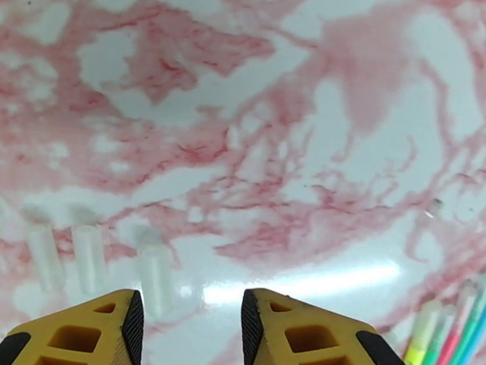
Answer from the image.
[INFO] the yellow pen @ (429, 313) above/below tool axis (wrist cam): down by 9.6 cm
[INFO] sensor-to-yellow pen @ (429, 313) distance: 16.0 cm
[INFO] TCP lateral offset to the yellow pen @ (429, 313): right by 15.6 cm
